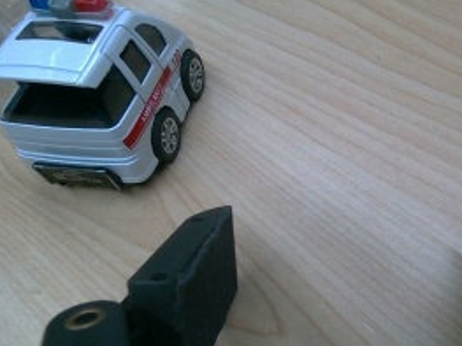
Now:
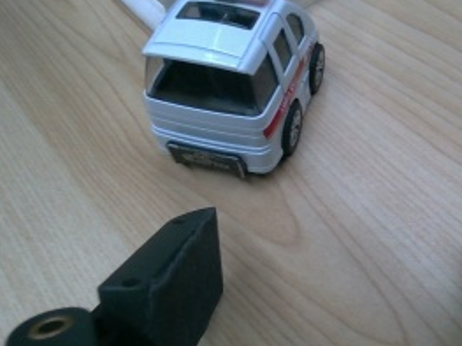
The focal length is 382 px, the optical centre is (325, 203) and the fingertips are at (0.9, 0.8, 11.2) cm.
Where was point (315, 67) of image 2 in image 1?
[189, 74]
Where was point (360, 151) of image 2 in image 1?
[241, 152]
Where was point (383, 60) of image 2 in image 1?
[265, 61]
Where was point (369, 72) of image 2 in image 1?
[251, 75]
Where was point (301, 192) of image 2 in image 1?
[180, 197]
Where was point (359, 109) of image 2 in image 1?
[240, 112]
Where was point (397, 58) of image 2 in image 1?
[279, 58]
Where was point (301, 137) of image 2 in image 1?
[181, 144]
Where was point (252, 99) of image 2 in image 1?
[104, 111]
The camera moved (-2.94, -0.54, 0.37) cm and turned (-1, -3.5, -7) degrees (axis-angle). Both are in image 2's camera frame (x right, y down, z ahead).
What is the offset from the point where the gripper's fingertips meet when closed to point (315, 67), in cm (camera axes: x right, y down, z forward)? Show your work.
Same point in image 1: (189, 74)
Lens distortion: small
With the camera's turn undone = (189, 74) rotated by (1, 3.5, 7) degrees = (231, 55)
Shift in x = 231 − 315 = -84 px
Pixels from centre = 231 − 325 = -94 px
Depth = (focal length × move right − pixels from centre × move ahead) ÷ shift = (382 × (-2.94) − (-94) × 0.37) ÷ (-84) = (-1123.08 − (-34.78)) ÷ (-84) = -1088.3 ÷ (-84) = 13.0 cm
Right of the camera = (x − centre x) × depth ÷ focal length = (315 − 325) × 13.0 ÷ 382 = -0.3 cm
Down from the camera = (y − centre y) × depth ÷ focal length = (67 − 203) × 13.0 ÷ 382 = -4.6 cm
Offset = (right, down, depth) − fingertips = (-0.3, -4.6, 13.0) − (0.9, 0.8, 11.2) = (-1.2, -5.4, 1.8) cm
Would the fingertips close on that exact spot? no
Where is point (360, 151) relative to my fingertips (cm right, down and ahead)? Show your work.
Same point in image 1: (241, 152)
Lens distortion: small
With the camera's turn undone = (241, 152) rotated by (1, 3.5, 7) degrees = (272, 137)
Shift in x = 272 − 360 = -88 px
Pixels from centre = 272 − 325 = -53 px
Depth = (focal length × move right − pixels from centre × move ahead) ÷ shift = (382 × (-2.94) − (-53) × 0.37) ÷ (-88) = (-1123.08 − (-19.61)) ÷ (-88) = -1103.47 ÷ (-88) = 12.5 cm
Right of the camera = (x − centre x) × depth ÷ focal length = (360 − 325) × 12.5 ÷ 382 = 1.1 cm
Down from the camera = (y − centre y) × depth ÷ focal length = (151 − 203) × 12.5 ÷ 382 = -1.7 cm
Offset = (right, down, depth) − fingertips = (1.1, -1.7, 12.5) − (0.9, 0.8, 11.2) = (0.2, -2.5, 1.3) cm
Would the fingertips close on that exact spot? no
